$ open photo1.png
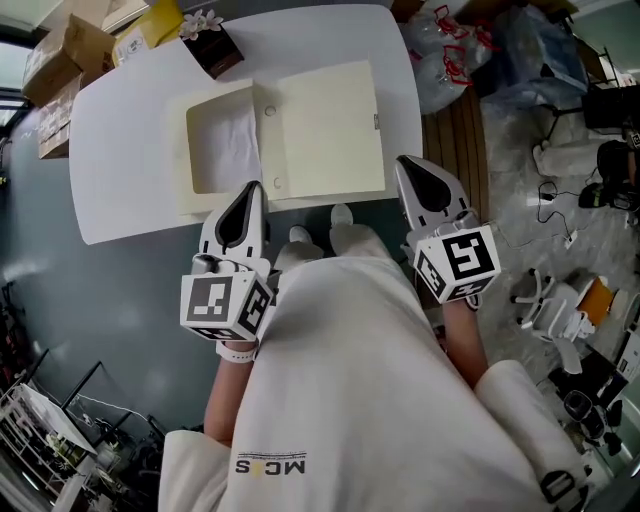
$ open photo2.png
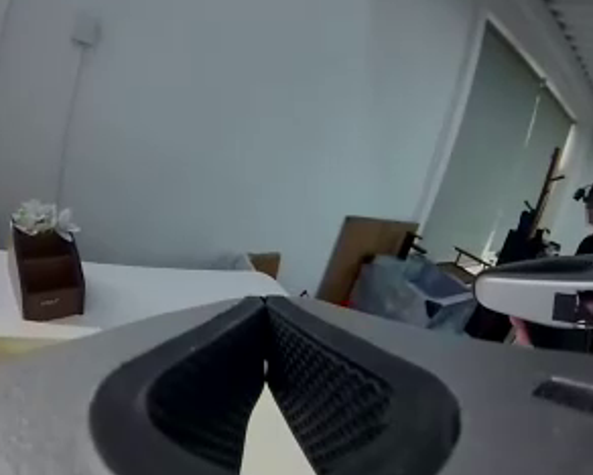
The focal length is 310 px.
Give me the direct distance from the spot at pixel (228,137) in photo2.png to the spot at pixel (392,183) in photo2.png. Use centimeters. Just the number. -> 99.6
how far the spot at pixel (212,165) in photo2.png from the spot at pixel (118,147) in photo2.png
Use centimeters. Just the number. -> 35.6
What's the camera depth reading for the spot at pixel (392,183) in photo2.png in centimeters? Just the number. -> 168.2
